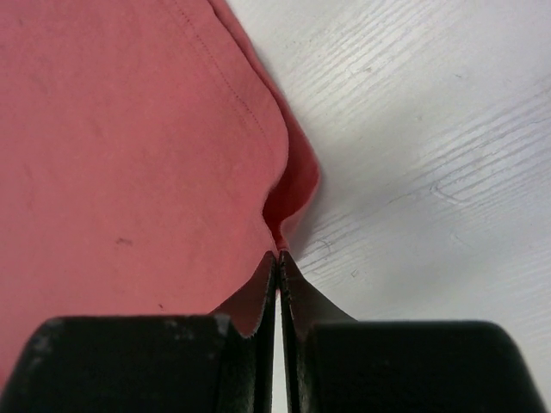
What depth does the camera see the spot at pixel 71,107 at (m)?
0.209 metres.

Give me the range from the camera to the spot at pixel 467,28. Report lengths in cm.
13.7 centimetres.

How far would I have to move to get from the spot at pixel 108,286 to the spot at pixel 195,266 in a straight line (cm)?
8.4 centimetres.

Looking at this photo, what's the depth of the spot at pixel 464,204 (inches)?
6.3 inches.

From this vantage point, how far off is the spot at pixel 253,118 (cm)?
17.5 centimetres.

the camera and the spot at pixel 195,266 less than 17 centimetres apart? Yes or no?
No.

